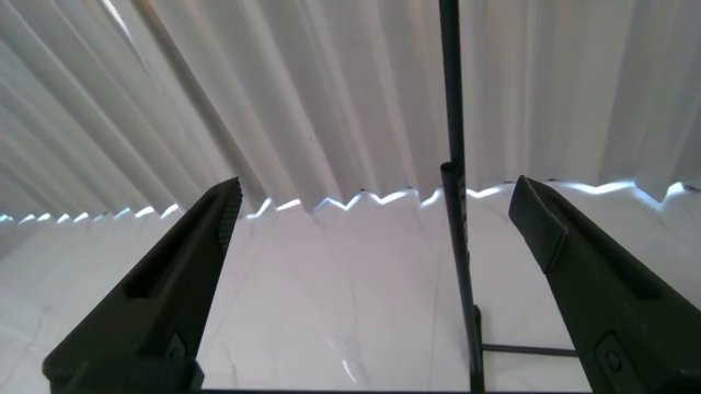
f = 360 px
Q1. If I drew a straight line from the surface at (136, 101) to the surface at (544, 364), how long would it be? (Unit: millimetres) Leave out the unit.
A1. 1576

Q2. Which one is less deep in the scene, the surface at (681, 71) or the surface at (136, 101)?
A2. surface at (681, 71)

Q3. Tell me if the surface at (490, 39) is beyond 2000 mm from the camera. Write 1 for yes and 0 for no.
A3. 0

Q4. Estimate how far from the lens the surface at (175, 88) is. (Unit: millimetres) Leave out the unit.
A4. 1220

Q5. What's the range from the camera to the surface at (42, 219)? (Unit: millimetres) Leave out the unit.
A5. 2025

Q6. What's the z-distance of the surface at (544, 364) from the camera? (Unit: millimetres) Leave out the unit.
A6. 917

